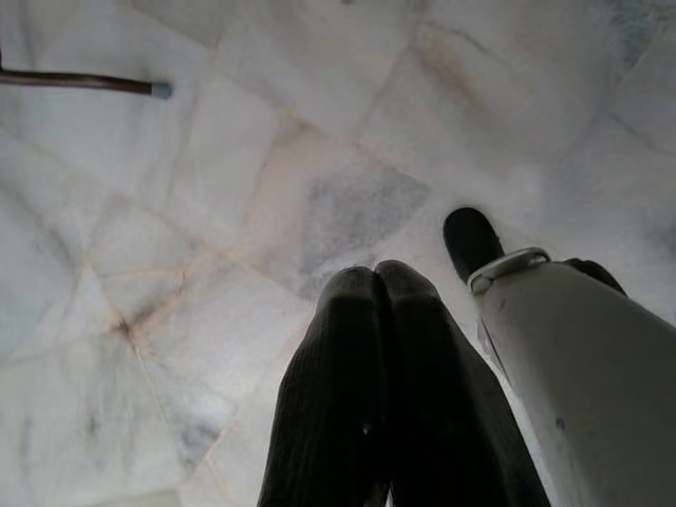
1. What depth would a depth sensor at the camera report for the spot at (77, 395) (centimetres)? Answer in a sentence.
The depth is 85.4 cm.
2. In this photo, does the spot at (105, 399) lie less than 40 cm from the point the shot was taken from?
no
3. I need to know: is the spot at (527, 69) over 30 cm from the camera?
yes
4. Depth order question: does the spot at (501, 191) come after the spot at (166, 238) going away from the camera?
no
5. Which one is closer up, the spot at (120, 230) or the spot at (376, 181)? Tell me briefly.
Should be the spot at (376, 181).
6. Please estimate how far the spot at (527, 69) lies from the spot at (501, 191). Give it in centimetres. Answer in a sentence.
I'd say 17.9 cm.
